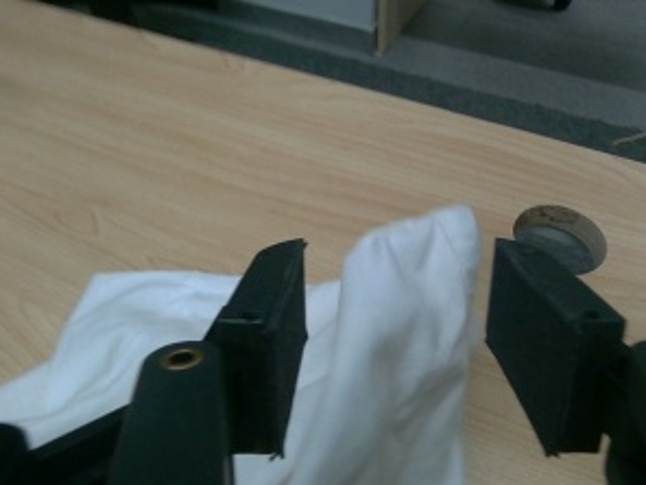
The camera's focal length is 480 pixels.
Is the distance from the camera to point (511, 62) smaller than the distance from the camera to the shirt at (411, 346)? Answer yes or no.
No
Which has the larger depth value, point (585, 405) or point (114, 387)?
That's point (114, 387).
Distance of the shirt at (411, 346) relative to point (511, 62) in cm?
About 138.3 centimeters apart.
